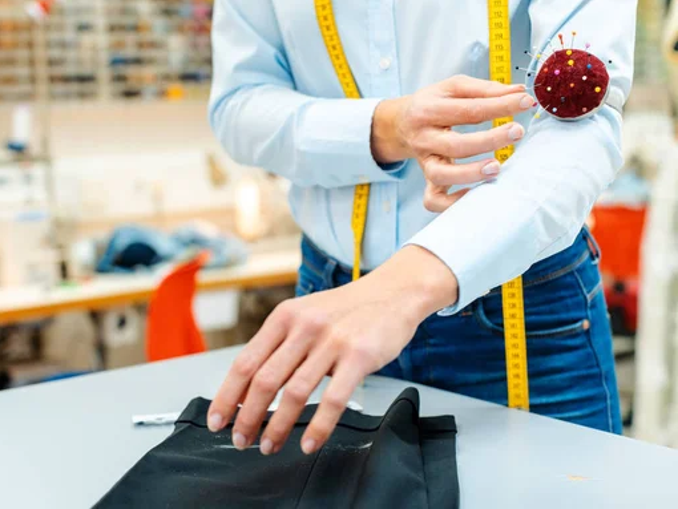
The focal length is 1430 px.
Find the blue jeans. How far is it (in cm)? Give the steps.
Pixel: (480, 339)
Edges: (297, 294), (613, 358)
Size in pixels = √((613 − 297)² + (358 − 294)²) = 322 px
Physical size ≈ 36.0 cm
Depth = focal length × physical size ÷ size in pixels = 1430 × 36.0 ÷ 322 = 159.9 cm
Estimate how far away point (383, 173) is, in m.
1.612
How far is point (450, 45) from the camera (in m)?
1.589
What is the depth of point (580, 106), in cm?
139.6
